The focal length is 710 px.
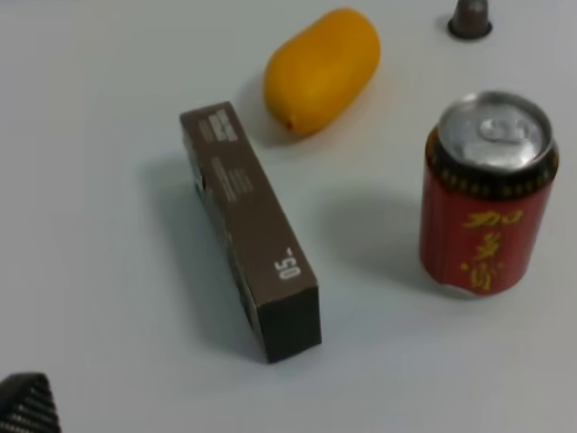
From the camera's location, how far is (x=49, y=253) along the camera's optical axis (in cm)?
46.8

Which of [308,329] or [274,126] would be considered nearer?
[308,329]

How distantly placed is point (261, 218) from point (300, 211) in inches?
3.48

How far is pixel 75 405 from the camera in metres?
0.399

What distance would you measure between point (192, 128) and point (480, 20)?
258 mm

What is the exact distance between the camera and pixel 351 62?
1.636 ft

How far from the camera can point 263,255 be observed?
372 mm

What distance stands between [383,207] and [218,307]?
127 millimetres

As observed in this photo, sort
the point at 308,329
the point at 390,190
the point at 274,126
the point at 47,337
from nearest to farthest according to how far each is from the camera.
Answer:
the point at 308,329, the point at 47,337, the point at 390,190, the point at 274,126

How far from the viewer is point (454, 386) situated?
386 mm

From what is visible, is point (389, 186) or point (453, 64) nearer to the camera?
point (389, 186)

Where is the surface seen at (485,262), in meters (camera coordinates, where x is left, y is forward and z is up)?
(-0.107, 0.383, -0.025)

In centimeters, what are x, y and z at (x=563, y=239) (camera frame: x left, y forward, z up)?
(-17.1, 43.9, -1.4)

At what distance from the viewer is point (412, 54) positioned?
1.841 feet

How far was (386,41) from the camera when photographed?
57.5 centimetres

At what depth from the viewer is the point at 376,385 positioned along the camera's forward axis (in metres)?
0.390

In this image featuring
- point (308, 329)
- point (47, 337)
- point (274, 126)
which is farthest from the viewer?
point (274, 126)

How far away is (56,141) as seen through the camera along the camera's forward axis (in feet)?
1.751

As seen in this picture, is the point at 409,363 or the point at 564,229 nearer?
the point at 409,363

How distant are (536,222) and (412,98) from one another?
7.37 inches

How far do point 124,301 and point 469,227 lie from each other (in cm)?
21.3

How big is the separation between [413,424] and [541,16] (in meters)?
0.366

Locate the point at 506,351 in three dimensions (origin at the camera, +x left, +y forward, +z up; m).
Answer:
(-0.122, 0.396, -0.075)
